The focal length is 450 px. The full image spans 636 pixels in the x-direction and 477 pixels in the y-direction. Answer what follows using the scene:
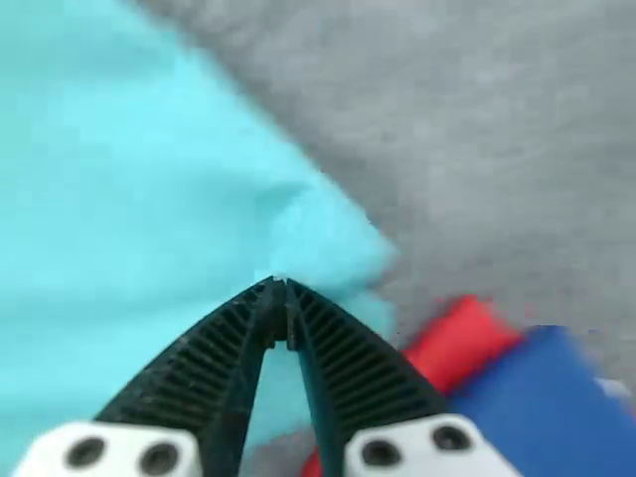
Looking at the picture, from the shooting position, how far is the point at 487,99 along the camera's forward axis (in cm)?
13.6

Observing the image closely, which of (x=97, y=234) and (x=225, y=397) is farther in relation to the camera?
(x=97, y=234)

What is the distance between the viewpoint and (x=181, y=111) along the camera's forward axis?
0.421ft

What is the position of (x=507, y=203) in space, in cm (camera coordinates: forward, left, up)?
(14.8, -6.4, 1.0)

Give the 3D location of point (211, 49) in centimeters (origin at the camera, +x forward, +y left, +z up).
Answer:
(12.4, 2.8, 5.1)

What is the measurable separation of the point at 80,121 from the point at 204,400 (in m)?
0.09

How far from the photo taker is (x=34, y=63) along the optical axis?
0.398ft

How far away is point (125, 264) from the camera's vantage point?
14.2 cm

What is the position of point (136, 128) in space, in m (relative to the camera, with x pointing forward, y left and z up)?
(0.129, 0.050, 0.030)

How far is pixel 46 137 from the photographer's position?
5.06 inches

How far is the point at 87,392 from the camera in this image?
15.5 cm

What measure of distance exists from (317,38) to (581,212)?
4.06 inches

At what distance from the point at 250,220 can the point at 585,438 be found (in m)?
0.11

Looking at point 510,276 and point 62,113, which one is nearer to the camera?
point 62,113

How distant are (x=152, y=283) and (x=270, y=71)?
2.94 inches

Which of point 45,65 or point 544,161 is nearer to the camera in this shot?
point 45,65

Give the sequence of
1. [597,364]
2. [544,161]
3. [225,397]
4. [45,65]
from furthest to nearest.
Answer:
1. [597,364]
2. [544,161]
3. [45,65]
4. [225,397]

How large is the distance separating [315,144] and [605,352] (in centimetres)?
13.7

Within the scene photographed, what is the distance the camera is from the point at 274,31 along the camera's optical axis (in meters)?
0.12

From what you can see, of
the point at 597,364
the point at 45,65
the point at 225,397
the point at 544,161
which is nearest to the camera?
the point at 225,397

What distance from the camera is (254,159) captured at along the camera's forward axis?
0.13m

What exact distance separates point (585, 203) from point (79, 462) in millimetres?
157

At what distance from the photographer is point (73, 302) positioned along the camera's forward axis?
145 millimetres
